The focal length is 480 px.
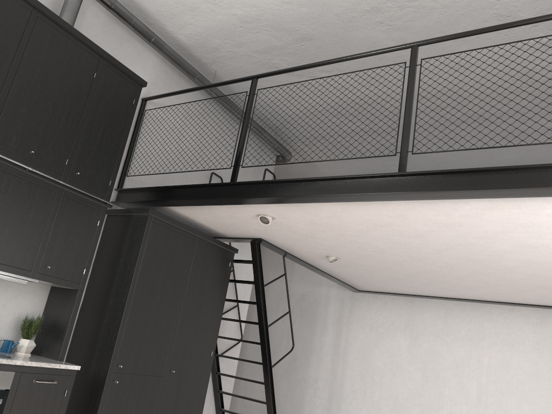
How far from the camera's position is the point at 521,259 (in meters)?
4.22

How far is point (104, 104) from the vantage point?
13.9ft

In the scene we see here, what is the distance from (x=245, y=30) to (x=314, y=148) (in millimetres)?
2771

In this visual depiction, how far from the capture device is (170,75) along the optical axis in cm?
550

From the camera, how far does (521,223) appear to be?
3.37 meters

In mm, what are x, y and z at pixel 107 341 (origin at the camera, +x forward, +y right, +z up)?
(4141, -1464, -1129)

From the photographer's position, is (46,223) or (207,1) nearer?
(46,223)

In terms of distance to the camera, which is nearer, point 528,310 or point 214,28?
point 214,28

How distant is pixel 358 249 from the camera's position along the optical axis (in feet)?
16.2

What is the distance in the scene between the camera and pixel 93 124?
13.6ft

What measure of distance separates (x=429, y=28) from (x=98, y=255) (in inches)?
150

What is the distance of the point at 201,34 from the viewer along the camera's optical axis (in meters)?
5.18

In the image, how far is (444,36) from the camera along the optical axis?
134 inches

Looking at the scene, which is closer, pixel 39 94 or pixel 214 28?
pixel 39 94

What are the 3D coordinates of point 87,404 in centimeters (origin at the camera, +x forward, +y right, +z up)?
(401, -158, -162)

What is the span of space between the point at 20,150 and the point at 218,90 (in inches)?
106

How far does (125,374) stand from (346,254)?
251 centimetres

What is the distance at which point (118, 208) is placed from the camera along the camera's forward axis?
4859 mm

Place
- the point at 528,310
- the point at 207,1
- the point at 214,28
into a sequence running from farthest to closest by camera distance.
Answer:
1. the point at 528,310
2. the point at 214,28
3. the point at 207,1

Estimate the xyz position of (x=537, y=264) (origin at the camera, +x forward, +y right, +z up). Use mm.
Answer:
(4292, 2345, -478)

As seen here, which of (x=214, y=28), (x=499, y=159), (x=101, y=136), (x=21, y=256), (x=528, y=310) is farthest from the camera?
(x=499, y=159)

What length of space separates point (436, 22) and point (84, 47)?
3.15 m

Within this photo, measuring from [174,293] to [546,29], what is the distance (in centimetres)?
420
